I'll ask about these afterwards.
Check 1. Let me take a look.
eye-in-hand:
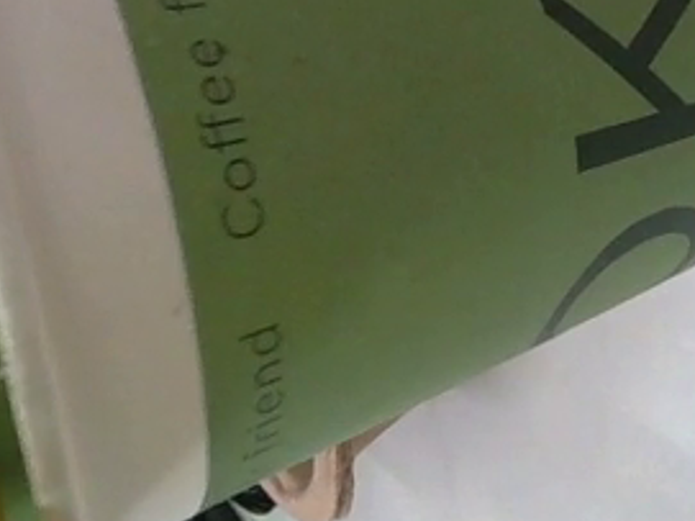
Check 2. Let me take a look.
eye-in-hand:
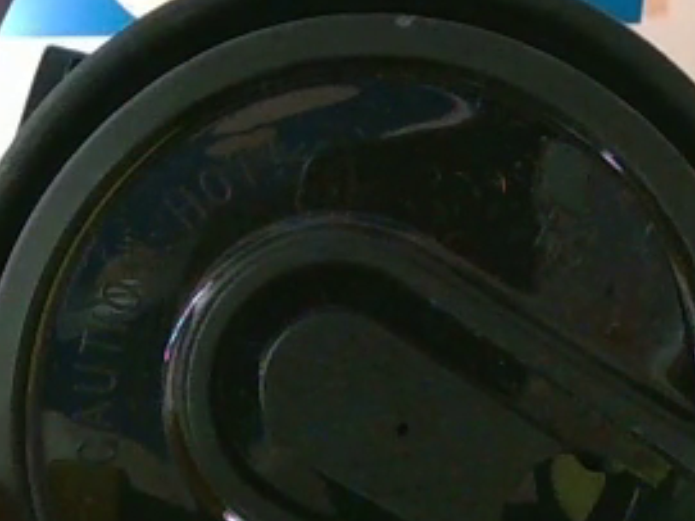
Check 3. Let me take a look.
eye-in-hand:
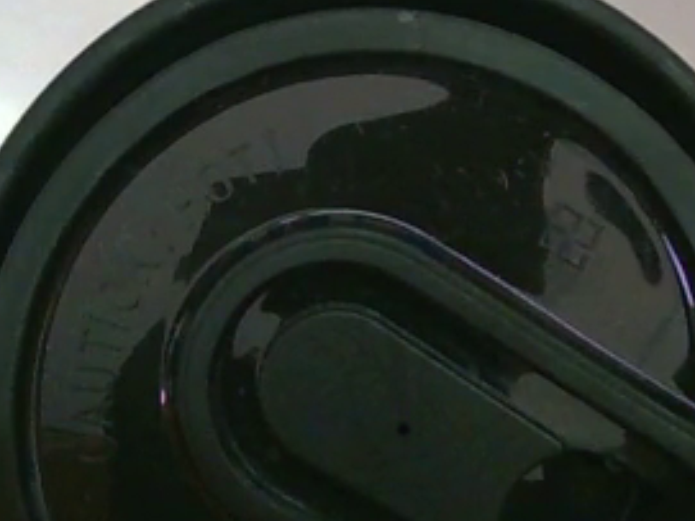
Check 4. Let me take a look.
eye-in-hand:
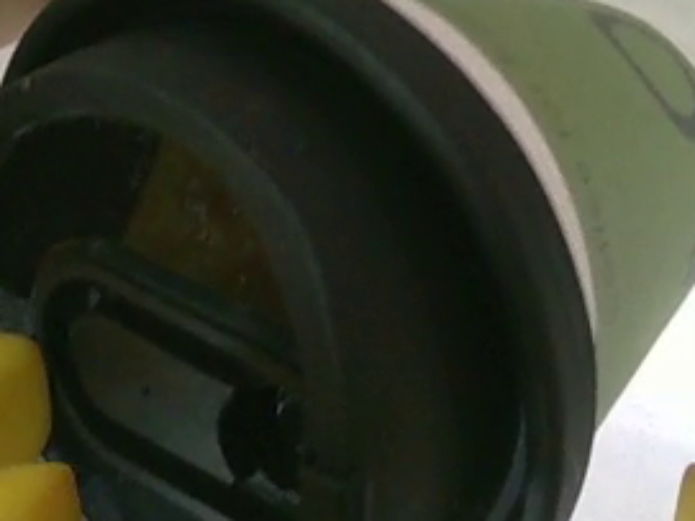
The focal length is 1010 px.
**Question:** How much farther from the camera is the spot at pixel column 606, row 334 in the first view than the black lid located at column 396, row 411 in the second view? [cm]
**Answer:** 10.8 centimeters.

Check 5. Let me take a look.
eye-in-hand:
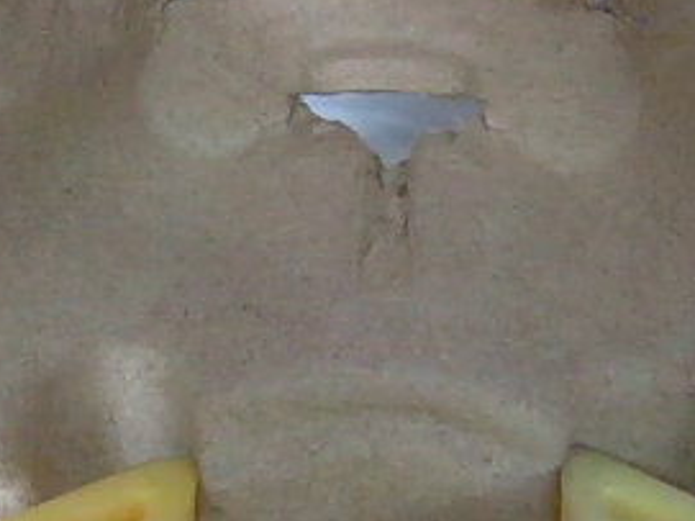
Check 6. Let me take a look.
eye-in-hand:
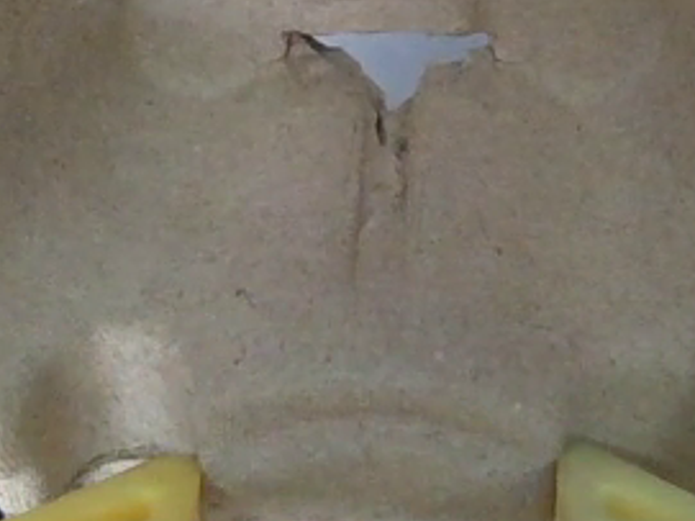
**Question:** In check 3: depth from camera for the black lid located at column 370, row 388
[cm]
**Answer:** 8.9 centimeters.

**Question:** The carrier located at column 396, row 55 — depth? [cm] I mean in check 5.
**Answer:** 10.9 centimeters.

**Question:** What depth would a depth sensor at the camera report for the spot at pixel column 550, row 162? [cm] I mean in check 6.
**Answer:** 9.1 centimeters.

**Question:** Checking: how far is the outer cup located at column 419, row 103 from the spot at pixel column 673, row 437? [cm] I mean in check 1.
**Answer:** 11.5 centimeters.

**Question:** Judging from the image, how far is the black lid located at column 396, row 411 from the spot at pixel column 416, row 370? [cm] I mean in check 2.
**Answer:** 0.4 centimeters.

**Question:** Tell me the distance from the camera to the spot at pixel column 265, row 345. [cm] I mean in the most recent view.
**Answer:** 8.5 centimeters.

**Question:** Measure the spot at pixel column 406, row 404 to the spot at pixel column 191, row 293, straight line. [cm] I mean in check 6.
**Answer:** 2.1 centimeters.

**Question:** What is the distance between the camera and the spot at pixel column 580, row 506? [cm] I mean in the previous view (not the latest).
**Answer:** 8.2 centimeters.

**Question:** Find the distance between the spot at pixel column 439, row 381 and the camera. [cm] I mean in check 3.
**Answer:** 8.9 centimeters.

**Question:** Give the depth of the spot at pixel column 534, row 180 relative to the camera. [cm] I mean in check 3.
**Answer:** 9.0 centimeters.

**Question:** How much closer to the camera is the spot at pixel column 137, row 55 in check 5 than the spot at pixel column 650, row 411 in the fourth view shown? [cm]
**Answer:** 11.3 centimeters.

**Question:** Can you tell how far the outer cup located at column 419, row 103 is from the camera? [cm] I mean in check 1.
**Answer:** 9.7 centimeters.

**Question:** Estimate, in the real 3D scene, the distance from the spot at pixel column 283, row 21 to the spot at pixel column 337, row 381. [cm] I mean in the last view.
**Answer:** 3.8 centimeters.

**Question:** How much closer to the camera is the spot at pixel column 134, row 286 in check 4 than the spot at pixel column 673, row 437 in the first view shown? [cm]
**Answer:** 8.1 centimeters.

